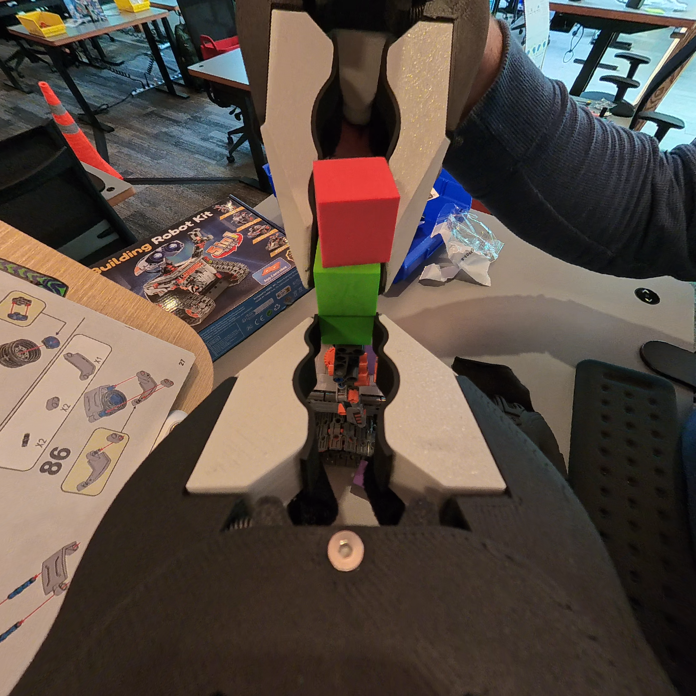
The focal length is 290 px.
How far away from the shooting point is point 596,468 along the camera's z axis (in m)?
0.313

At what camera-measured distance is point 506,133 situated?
210 millimetres

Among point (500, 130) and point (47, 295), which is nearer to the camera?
point (47, 295)

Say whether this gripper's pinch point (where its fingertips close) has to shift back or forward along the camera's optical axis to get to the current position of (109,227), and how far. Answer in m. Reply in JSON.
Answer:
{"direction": "forward", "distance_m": 1.011}

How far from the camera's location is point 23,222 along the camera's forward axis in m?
0.904

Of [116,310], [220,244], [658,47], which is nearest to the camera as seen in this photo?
[116,310]

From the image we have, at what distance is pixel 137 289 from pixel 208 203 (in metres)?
2.464

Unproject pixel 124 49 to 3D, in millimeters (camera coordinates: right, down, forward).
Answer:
(-3496, -4670, 4568)

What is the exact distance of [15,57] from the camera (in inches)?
155.35

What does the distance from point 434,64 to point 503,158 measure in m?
0.147

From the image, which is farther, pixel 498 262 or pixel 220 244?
pixel 498 262

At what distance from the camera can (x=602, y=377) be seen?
1.216 ft

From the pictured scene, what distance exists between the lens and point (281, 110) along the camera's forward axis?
0.368 ft

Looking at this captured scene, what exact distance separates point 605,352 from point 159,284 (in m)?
0.630

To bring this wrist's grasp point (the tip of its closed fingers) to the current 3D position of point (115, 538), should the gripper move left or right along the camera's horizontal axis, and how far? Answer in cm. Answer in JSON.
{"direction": "left", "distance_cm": 4.4}

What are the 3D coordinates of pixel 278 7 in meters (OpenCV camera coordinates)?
(-0.026, -0.129, 0.111)

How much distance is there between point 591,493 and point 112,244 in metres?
1.621

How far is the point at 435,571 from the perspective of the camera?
0.047m

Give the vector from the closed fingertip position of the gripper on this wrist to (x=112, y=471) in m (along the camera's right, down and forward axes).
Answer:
(-0.126, 0.081, 0.004)

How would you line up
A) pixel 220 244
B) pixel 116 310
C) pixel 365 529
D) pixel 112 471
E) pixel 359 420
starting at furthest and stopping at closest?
1. pixel 220 244
2. pixel 359 420
3. pixel 116 310
4. pixel 112 471
5. pixel 365 529

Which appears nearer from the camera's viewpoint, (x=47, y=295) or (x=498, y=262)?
(x=47, y=295)

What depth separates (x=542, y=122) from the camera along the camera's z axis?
0.688ft

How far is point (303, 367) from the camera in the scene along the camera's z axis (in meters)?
0.100

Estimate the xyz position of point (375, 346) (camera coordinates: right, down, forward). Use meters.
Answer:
(0.012, -0.001, 0.127)

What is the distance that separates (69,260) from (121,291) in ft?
0.097

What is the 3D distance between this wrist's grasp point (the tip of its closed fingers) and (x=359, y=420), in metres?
0.113

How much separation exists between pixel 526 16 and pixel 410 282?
184.6 centimetres
